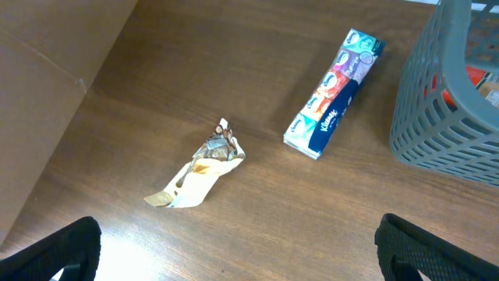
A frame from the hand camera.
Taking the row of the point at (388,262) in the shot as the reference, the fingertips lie above it.
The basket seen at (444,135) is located 11.5 inches from the end effector's fingertips.
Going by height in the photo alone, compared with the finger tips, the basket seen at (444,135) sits higher.
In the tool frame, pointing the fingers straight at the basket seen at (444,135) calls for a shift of 8.6 inches right and 1.8 inches down.
